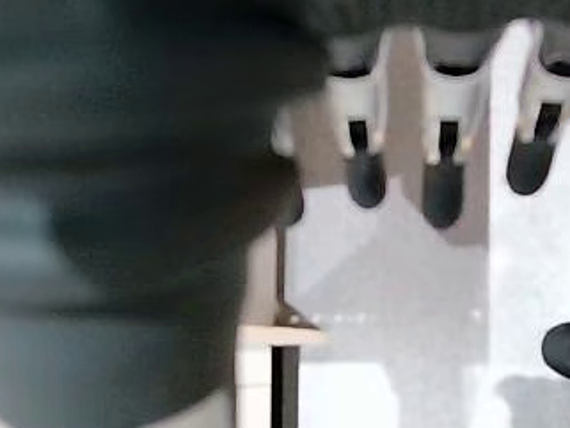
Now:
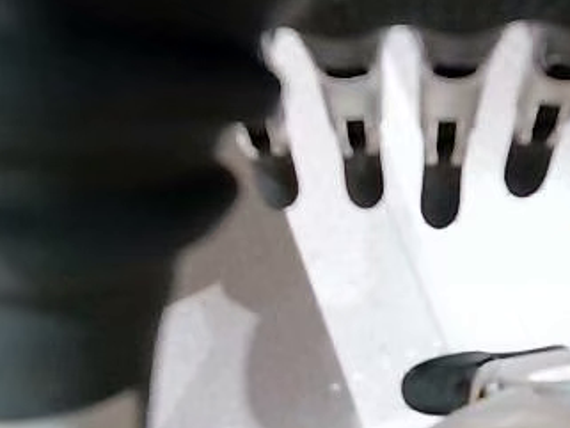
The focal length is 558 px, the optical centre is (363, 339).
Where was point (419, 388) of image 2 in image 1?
[562, 345]
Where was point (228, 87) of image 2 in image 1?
on the gripper
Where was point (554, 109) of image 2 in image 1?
on the gripper
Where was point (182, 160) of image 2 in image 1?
on the gripper
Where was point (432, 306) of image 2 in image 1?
out of view
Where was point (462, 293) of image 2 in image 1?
out of view
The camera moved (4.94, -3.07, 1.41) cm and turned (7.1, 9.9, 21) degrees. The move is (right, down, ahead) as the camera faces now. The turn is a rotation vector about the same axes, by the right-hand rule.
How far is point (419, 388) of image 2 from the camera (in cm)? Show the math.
Same point in image 1: (562, 345)
Lens distortion: small
Without the rotation = (562, 345) rotated by (-7.1, -9.9, -21) degrees = (463, 359)
Parallax in x = 463 - 419 = 44 px
Pixels from centre = 463 - 363 = 100 px
Depth = (focal length * move right - pixels from centre * move ahead) / parallax = (558 * 4.94 - 100 * 1.41) / 44 = (2756.52 - 141) / 44 = 2615.52 / 44 = 59.4 cm
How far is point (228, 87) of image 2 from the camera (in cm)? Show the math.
Same point in image 1: it moves with the camera, so can't triangulate
Depth by eye: about 5.8 cm
